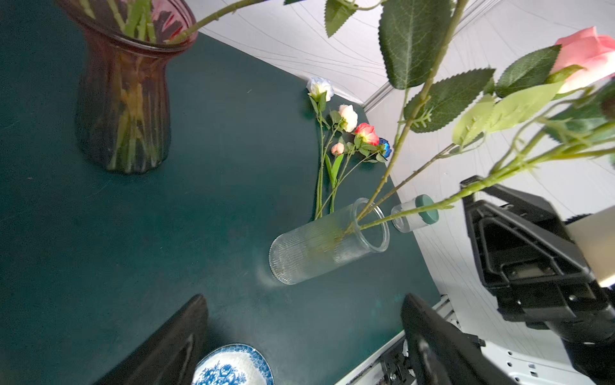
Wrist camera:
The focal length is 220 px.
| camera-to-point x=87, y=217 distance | 26.4 centimeters |
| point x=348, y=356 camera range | 40.3 centimeters |
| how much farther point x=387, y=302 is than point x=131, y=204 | 22.7 centimeters |
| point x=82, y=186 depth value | 27.2 centimeters |
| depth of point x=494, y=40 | 64.3 centimeters |
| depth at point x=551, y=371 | 36.2 centimeters |
